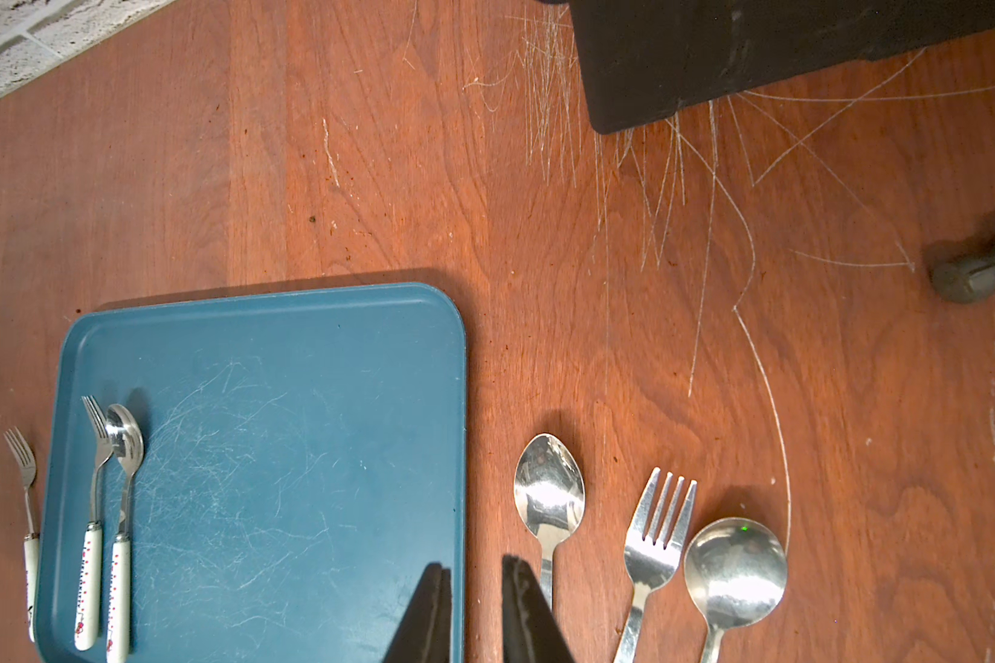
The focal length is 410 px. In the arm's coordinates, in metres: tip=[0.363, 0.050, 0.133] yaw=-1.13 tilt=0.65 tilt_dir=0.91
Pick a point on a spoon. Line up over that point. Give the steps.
Spoon: at (549, 481)
Going straight down, the gripper lands at: (486, 589)
Error right in the picture ~ -0.004 m
Error up in the picture ~ 0.006 m
Picture right, in the arm's axes = (cos(yaw), sin(yaw)) = (cos(-1.13), sin(-1.13)) = (0.427, -0.904)
Picture up, in the arm's axes = (-sin(yaw), cos(yaw)) = (0.904, 0.427)
Move = error right * picture right + error up * picture up = -0.004 * (0.427, -0.904) + 0.006 * (0.904, 0.427) = (0.004, 0.006) m
Target = tip + move = (0.363, 0.050) + (0.004, 0.006) = (0.367, 0.056) m
Distance to move = sqrt(0.004**2 + 0.006**2) = 0.007 m
Lined up before the move (within 0.02 m)? 0.007 < 0.02, so yes
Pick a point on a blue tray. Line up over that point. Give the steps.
Blue tray: at (295, 398)
Going straight down, the gripper lands at: (486, 589)
Error right in the picture ~ -0.173 m
Error up in the picture ~ 0.043 m
Picture right, in the arm's axes = (cos(yaw), sin(yaw)) = (cos(-1.13), sin(-1.13)) = (0.427, -0.904)
Picture up, in the arm's axes = (-sin(yaw), cos(yaw)) = (0.904, 0.427)
Move = error right * picture right + error up * picture up = -0.173 * (0.427, -0.904) + 0.043 * (0.904, 0.427) = (-0.035, 0.175) m
Target = tip + move = (0.363, 0.050) + (-0.035, 0.175) = (0.328, 0.225) m
Distance to move = sqrt((-0.035)**2 + 0.175**2) = 0.178 m
Lined up before the move (within 0.02 m)? 0.178 >= 0.02, so no
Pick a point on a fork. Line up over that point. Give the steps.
Fork: at (653, 549)
Going straight down, the gripper lands at: (486, 589)
Error right in the picture ~ 0.043 m
Error up in the picture ~ -0.020 m (measured parallel to the ground, though from here the point appears above the landing spot)
Picture right, in the arm's axes = (cos(yaw), sin(yaw)) = (cos(-1.13), sin(-1.13)) = (0.427, -0.904)
Picture up, in the arm's axes = (-sin(yaw), cos(yaw)) = (0.904, 0.427)
Move = error right * picture right + error up * picture up = 0.043 * (0.427, -0.904) + (-0.020) * (0.904, 0.427) = (0.000, -0.047) m
Target = tip + move = (0.363, 0.050) + (0.000, -0.047) = (0.363, 0.003) m
Distance to move = sqrt(0.000**2 + (-0.047)**2) = 0.047 m
Lined up before the move (within 0.02 m)? 0.047 >= 0.02, so no
